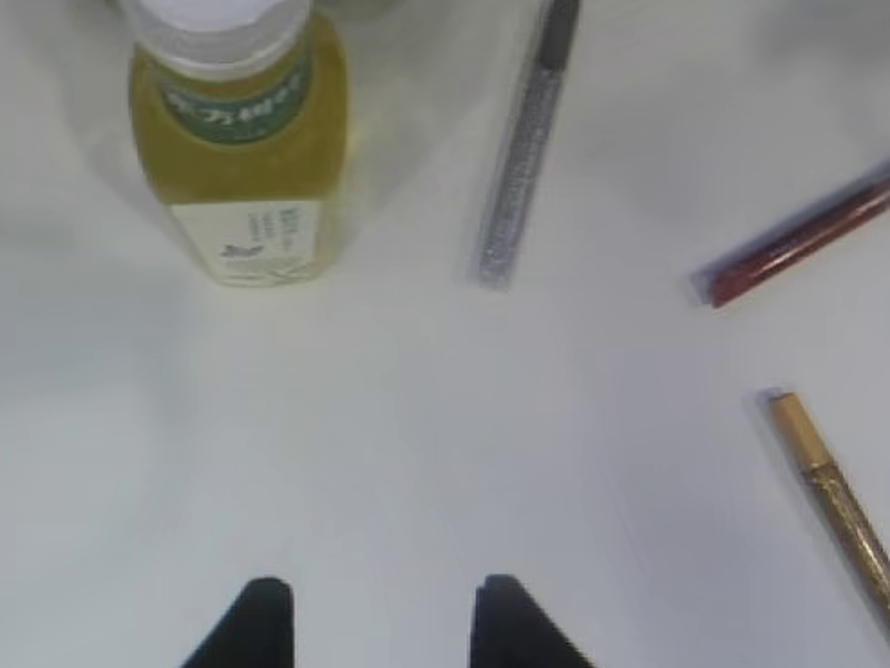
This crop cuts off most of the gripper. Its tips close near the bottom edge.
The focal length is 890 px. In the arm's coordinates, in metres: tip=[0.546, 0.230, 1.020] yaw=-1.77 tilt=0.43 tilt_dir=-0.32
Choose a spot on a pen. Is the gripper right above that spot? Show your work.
Pen: pixel (843, 515)
Going straight down, the gripper lands at: (337, 515)
Offset right in the image ≈ 0.210 m
Offset up in the image ≈ 0.003 m
Image right, in the arm's axes = (cos(yaw), sin(yaw)) = (cos(-1.77), sin(-1.77)) = (-0.198, -0.980)
Image up, in the arm's axes = (-sin(yaw), cos(yaw)) = (0.980, -0.198)
Move = offset right × image right + offset up × image up = 0.210 × (-0.198, -0.980) + 0.003 × (0.980, -0.198) = (-0.039, -0.206) m
Goal = tip + move = (0.546, 0.230) + (-0.039, -0.206) = (0.507, 0.024) m
Distance to move = √((-0.039)² + (-0.206)²) = 0.210 m
Lined up (within 0.02 m)? 0.210 ≥ 0.02, so no
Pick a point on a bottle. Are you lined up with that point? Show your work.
Bottle: pixel (237, 80)
Going straight down, the gripper lands at: (337, 515)
Offset right in the image ≈ -0.028 m
Offset up in the image ≈ 0.107 m
Image right, in the arm's axes = (cos(yaw), sin(yaw)) = (cos(-1.77), sin(-1.77)) = (-0.198, -0.980)
Image up, in the arm's axes = (-sin(yaw), cos(yaw)) = (0.980, -0.198)
Move = offset right × image right + offset up × image up = -0.028 × (-0.198, -0.980) + 0.107 × (0.980, -0.198) = (0.110, 0.006) m
Goal = tip + move = (0.546, 0.230) + (0.110, 0.006) = (0.656, 0.236) m
Distance to move = √(0.110² + 0.006²) = 0.110 m
Lined up (within 0.02 m)? 0.110 ≥ 0.02, so no
